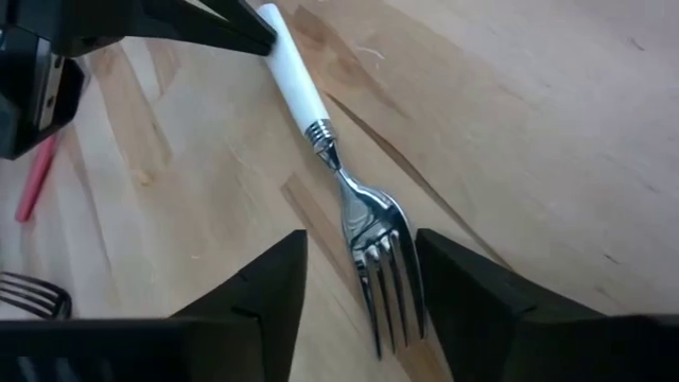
Does the white-handled fork at 317,121 lie closer than 90 mm to the tips of the claw?
yes

